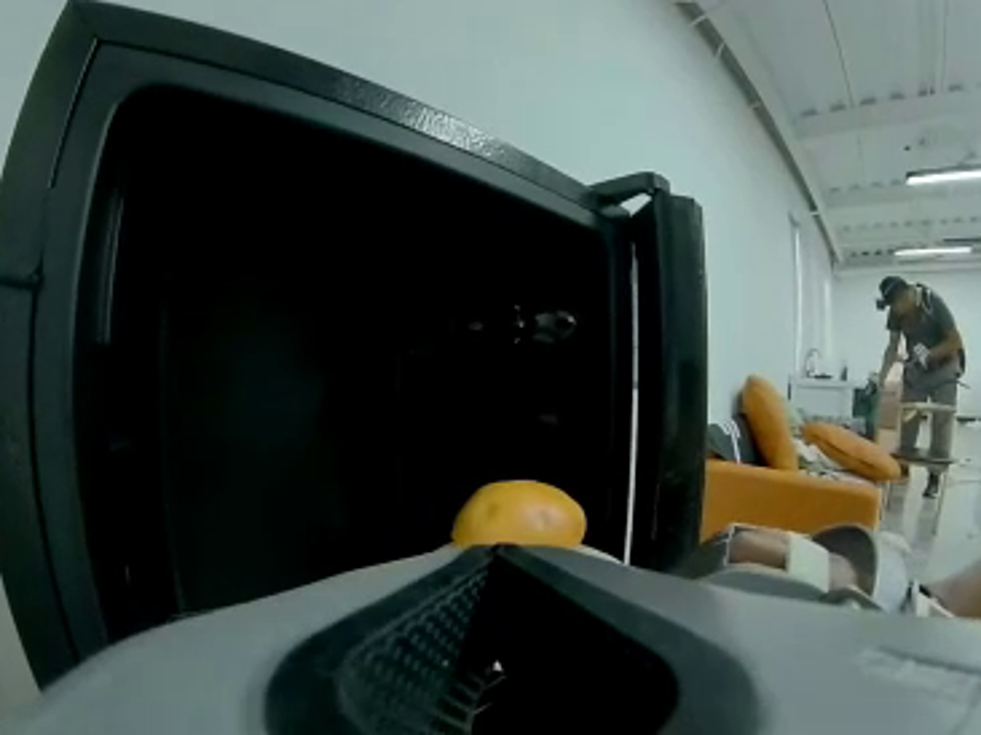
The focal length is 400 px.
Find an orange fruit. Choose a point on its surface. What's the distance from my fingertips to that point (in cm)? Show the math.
Where the fingertips would meet: at (502, 540), depth: about 11.0 cm
Orange fruit: at (518, 519), depth: about 24.2 cm
Forward = object depth - fingertip depth = 24.2 - 11.0 = 13.2 cm
Right of the fingertips: about 2.0 cm
Down from the fingertips: about 5.0 cm
Distance = sqrt(forward^2 + right^2 + down^2) = sqrt(13.2^2 + 2.0^2 + 5.0^2) = 14.3 cm
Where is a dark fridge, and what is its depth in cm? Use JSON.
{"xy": [314, 374], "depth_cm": 46.1}
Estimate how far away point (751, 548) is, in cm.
17.3
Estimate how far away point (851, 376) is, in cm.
236.9
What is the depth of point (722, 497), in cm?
124.4
